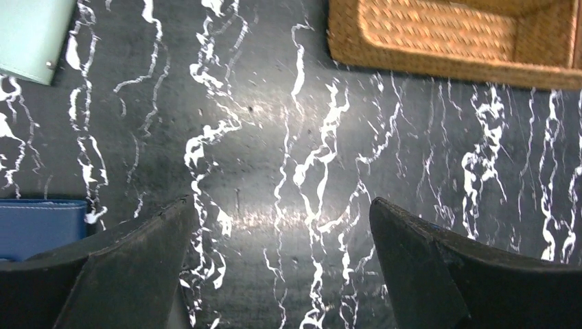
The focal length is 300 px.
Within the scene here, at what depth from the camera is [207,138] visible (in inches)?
10.97

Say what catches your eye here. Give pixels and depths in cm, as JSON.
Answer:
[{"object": "teal-green card holder", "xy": [26, 33], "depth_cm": 22.1}]

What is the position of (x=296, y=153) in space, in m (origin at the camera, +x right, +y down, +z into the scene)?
(0.011, -0.014, 0.302)

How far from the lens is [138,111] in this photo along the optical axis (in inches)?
10.29

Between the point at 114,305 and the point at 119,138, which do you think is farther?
the point at 119,138

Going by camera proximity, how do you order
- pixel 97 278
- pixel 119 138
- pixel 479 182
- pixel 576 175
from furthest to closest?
pixel 576 175
pixel 479 182
pixel 119 138
pixel 97 278

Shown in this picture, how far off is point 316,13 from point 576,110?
0.390 metres

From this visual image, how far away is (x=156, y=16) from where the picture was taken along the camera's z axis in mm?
259

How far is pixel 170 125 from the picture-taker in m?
0.269

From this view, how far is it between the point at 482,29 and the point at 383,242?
351 millimetres

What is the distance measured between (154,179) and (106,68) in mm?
104

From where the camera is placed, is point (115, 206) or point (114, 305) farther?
point (115, 206)

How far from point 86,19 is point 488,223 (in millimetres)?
489

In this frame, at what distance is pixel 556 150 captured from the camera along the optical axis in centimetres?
39.8

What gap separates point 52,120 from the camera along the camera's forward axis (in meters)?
0.245

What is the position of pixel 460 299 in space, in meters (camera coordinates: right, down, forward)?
(0.044, 0.033, 0.073)

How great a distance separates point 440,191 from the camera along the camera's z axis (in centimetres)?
35.3

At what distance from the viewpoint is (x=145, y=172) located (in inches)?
10.51
